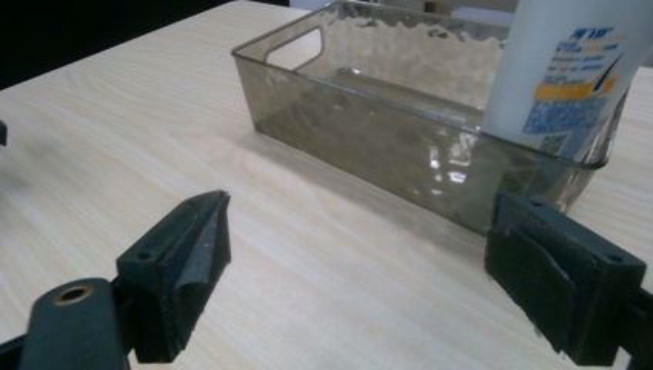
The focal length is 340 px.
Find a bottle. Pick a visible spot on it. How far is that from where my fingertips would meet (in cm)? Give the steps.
Where the fingertips would meet: pixel (352, 204), depth ~ 11.2 cm
Bottle: pixel (564, 70), depth ~ 13.9 cm
Ahead = object depth - fingertip depth = 13.9 - 11.2 = 2.7 cm
Right of the fingertips ~ 9.1 cm
Down from the fingertips ~ -5.5 cm
Straight-line distance = sqrt(ahead**2 + right**2 + down**2) = sqrt(2.7**2 + 9.1**2 + (-5.5)**2) = 11.0 cm
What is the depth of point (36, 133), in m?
0.351
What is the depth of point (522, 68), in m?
0.147
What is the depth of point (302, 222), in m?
0.239
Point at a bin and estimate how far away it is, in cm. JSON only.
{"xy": [385, 147], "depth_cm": 22.4}
